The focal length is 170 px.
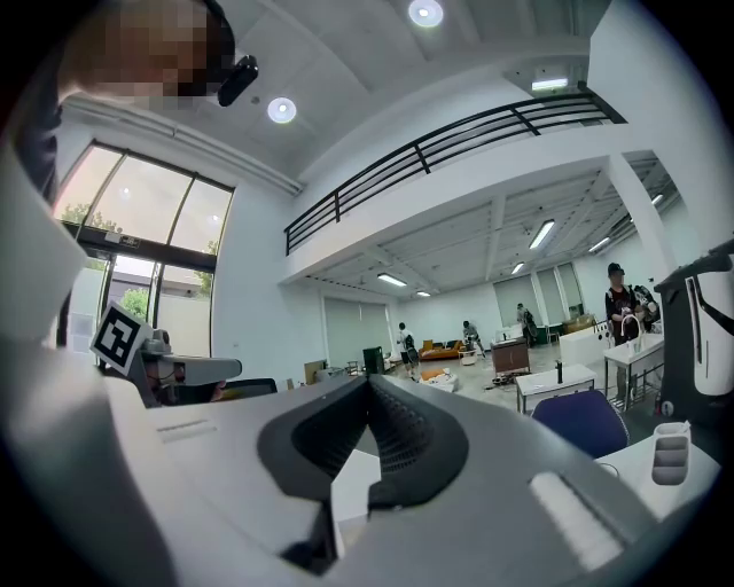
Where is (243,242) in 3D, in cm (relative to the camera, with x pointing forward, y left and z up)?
(276.3, 238.0, 91.4)

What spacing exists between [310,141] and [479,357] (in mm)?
7592

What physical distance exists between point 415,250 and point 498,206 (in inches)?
62.89

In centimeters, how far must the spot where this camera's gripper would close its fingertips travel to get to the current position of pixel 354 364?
452.3

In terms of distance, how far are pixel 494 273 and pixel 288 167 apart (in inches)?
258.88

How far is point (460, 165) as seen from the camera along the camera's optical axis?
1467 millimetres

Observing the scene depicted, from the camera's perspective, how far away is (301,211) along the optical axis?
11.471ft

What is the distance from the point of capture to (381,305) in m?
6.062

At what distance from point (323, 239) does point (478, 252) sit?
316.8 cm

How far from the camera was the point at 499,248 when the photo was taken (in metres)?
3.201

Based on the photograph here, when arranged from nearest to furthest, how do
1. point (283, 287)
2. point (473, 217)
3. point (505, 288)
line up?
point (473, 217), point (283, 287), point (505, 288)

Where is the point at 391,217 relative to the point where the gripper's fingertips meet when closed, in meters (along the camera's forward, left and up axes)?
(1.787, -0.250, 0.904)

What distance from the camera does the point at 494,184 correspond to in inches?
50.45

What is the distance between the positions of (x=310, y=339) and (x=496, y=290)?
5748 mm

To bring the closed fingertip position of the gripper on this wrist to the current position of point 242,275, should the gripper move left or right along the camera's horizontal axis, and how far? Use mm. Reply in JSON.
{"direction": "left", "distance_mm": 2264}

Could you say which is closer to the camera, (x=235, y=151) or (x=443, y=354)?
(x=235, y=151)

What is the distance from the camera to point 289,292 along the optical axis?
334.9cm

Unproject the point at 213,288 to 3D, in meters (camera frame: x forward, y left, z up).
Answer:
(2.274, 2.575, 0.045)

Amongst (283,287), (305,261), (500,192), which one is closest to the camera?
(500,192)

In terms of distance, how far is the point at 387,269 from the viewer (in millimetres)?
3920

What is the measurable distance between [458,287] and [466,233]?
11.300ft

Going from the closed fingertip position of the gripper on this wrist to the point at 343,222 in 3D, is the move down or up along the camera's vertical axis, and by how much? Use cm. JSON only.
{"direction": "up", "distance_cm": 101.3}

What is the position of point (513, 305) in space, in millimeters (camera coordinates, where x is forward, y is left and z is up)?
(4646, -4599, -467)

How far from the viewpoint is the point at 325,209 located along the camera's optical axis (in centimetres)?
287.1

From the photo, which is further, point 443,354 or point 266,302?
point 443,354

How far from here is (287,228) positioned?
3.419 metres

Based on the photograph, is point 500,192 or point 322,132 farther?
point 322,132
